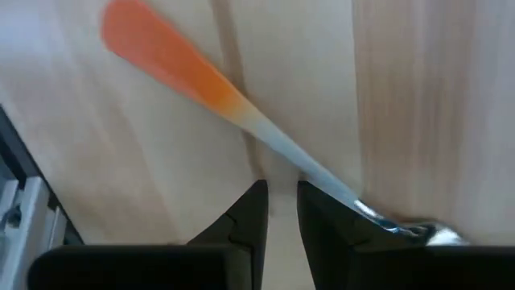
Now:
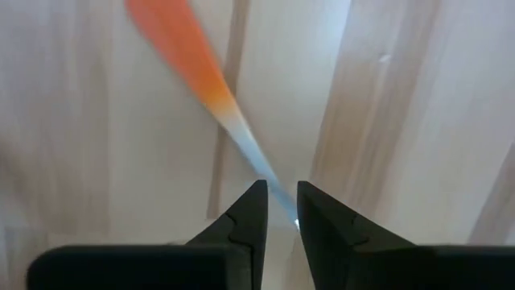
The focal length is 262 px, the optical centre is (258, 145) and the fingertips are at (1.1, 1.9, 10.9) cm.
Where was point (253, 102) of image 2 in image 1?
[270, 96]
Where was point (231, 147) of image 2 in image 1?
[262, 145]
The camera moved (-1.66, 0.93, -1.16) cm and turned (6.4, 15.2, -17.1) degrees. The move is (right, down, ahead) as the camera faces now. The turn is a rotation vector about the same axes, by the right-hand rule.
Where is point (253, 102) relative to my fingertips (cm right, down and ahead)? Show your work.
In image 1: (270, 96)
Lens distortion: small
Without the rotation = (270, 96) rotated by (-6.4, -15.2, 17.1) degrees = (211, 120)
Parallax in x = 211 - 253 = -42 px
Pixels from centre = 211 - 258 = -47 px
Depth = (focal length × move right - pixels from centre × move ahead) / parallax = (262 × (-1.66) - (-47) × (-1.16)) / (-42) = (-434.92 - 54.52) / (-42) = -489.44 / (-42) = 11.7 cm
Right of the camera = (x - centre x) × depth / focal length = (253 - 258) × 11.7 / 262 = -0.2 cm
Down from the camera = (y - centre y) × depth / focal length = (102 - 145) × 11.7 / 262 = -1.9 cm
From the fingertips = (right, down, depth) - fingertips = (-0.2, -1.9, 11.7) - (1.1, 1.9, 10.9) = (-1.3, -3.8, 0.8) cm
Between the fingers? no
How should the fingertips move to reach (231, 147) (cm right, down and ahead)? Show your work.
In image 1: (262, 145)
Lens distortion: small
Without the rotation = (262, 145) rotated by (-6.4, -15.2, 17.1) degrees = (187, 165)
Parallax in x = 187 - 231 = -44 px
Pixels from centre = 187 - 258 = -71 px
Depth = (focal length × move right - pixels from centre × move ahead) / parallax = (262 × (-1.66) - (-71) × (-1.16)) / (-44) = (-434.92 - 82.36) / (-44) = -517.28 / (-44) = 11.8 cm
Right of the camera = (x - centre x) × depth / focal length = (231 - 258) × 11.8 / 262 = -1.2 cm
Down from the camera = (y - centre y) × depth / focal length = (147 - 145) × 11.8 / 262 = 0.1 cm
From the fingertips = (right, down, depth) - fingertips = (-1.2, 0.1, 11.8) - (1.1, 1.9, 10.9) = (-2.3, -1.8, 0.9) cm
Between the fingers? maybe
